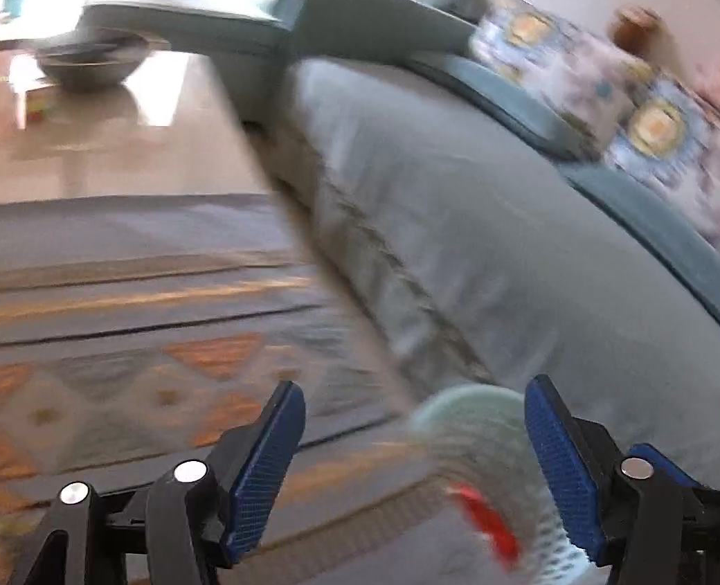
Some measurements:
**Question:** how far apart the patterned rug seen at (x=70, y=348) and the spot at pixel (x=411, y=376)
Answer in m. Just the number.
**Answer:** 0.670

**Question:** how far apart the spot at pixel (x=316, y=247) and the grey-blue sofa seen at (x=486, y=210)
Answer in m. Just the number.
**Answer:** 0.532

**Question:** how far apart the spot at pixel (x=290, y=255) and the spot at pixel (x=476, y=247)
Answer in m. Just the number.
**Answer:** 0.357

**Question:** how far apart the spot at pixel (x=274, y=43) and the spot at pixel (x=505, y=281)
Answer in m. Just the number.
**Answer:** 1.129

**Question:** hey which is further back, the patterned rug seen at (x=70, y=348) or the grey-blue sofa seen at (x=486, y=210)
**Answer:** grey-blue sofa

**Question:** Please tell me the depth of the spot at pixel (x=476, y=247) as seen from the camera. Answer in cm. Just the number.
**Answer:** 68.1

